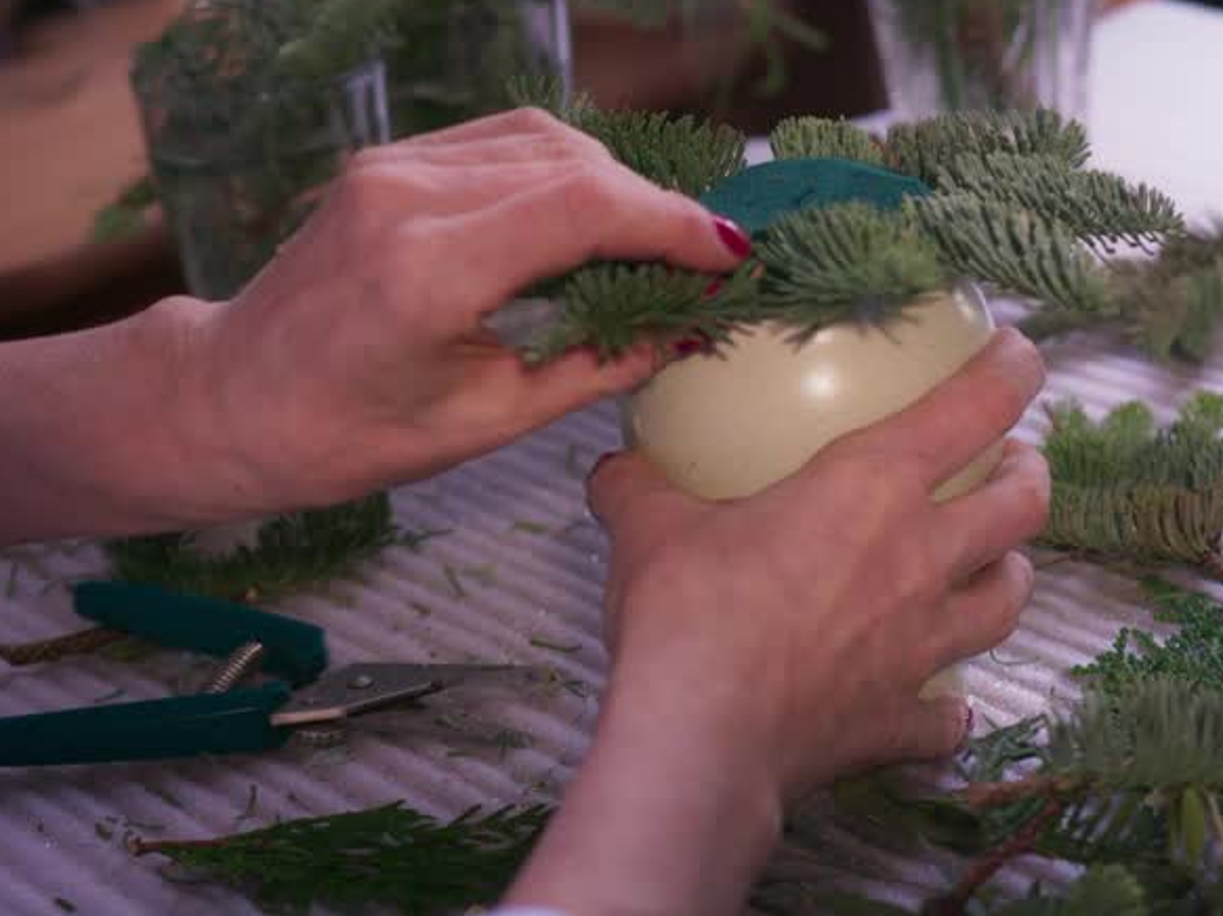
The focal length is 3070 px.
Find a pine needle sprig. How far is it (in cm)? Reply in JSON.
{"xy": [366, 858], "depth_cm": 88.2}
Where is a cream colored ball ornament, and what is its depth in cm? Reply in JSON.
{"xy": [807, 402], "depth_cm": 89.2}
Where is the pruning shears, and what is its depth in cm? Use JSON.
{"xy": [215, 709], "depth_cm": 94.5}
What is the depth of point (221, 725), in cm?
94.3
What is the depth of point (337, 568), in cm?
107.8
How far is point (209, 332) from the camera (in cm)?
94.3
